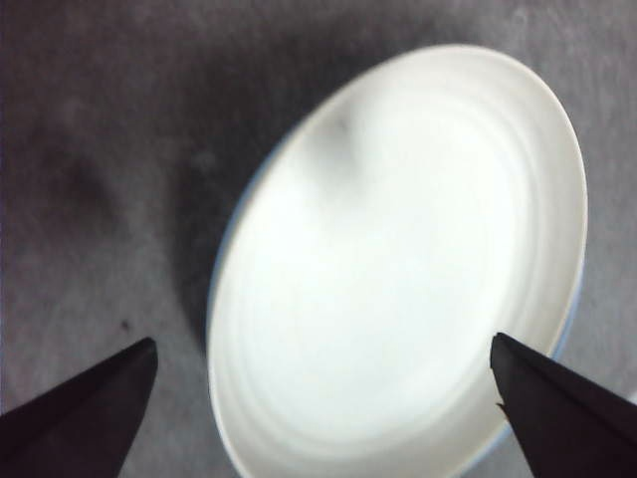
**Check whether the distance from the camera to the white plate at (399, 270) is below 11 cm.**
no

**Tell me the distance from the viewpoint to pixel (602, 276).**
Depth: 30.1 cm.

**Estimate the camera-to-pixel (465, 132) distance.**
Around 20.4 cm.

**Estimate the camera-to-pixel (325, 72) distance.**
About 18.5 cm from the camera.

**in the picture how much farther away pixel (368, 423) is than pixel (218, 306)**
About 7.3 cm.

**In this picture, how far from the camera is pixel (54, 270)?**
Pixel (54, 270) sits about 15.7 cm away.

